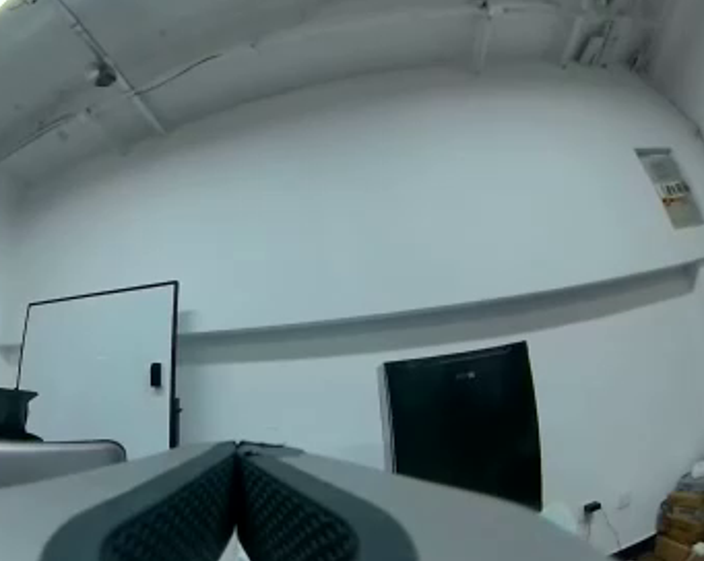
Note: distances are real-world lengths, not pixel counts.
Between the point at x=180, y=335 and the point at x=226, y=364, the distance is 0.28 m.
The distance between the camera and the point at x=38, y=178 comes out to 1.83 m.
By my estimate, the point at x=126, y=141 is 1.88 m from the camera.
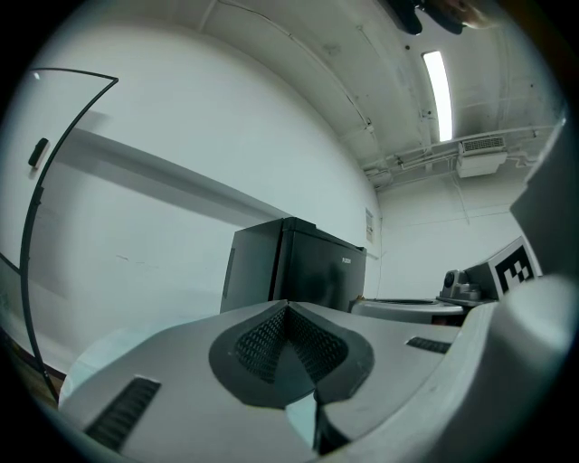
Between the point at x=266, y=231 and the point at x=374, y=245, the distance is 2.48 m.
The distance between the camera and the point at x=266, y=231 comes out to 0.33 m.
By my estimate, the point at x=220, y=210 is 0.75 m from the camera.
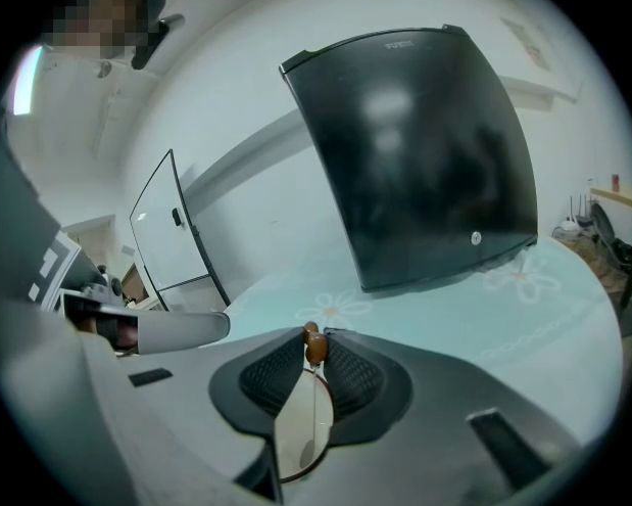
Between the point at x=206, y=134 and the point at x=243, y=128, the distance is 0.32 m.
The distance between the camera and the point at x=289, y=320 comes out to 0.31 m.
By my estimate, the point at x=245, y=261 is 1.11 m from the camera.
